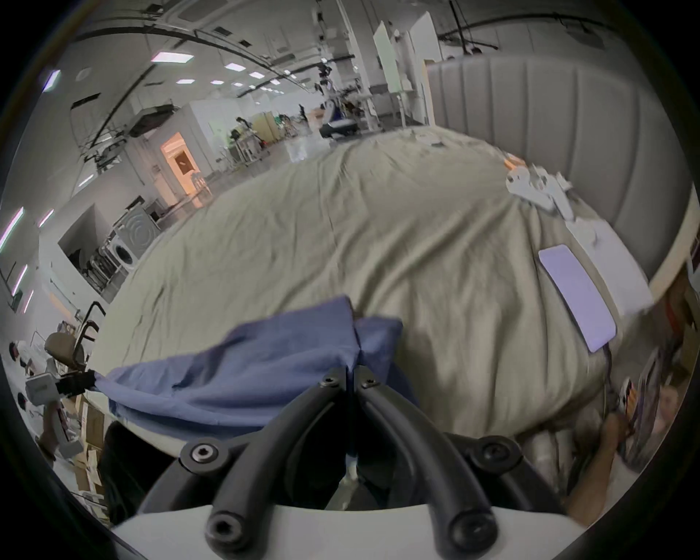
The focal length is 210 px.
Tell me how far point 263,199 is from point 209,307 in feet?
1.419

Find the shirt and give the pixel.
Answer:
(264, 374)

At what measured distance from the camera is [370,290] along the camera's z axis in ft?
0.865

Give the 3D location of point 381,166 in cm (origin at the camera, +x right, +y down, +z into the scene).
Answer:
(9.2, -33.4, 54.3)

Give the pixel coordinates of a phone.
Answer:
(578, 298)

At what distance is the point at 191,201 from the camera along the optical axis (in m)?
4.324

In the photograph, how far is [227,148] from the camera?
4.863 meters

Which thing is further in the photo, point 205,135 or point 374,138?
point 205,135

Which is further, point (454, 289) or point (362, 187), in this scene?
point (362, 187)

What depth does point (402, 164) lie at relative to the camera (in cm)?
51.8

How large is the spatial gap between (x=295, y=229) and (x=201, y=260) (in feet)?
0.988

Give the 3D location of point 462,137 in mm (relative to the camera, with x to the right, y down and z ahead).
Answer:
(432, -551, 595)

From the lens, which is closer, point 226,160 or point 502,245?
point 502,245

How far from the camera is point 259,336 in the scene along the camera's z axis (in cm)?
23.5

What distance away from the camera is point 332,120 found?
3115 mm

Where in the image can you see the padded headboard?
(568, 124)

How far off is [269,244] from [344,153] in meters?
0.574

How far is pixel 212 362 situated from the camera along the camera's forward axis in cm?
22.2

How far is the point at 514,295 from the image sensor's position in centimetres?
19.9

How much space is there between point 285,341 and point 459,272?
0.230 meters
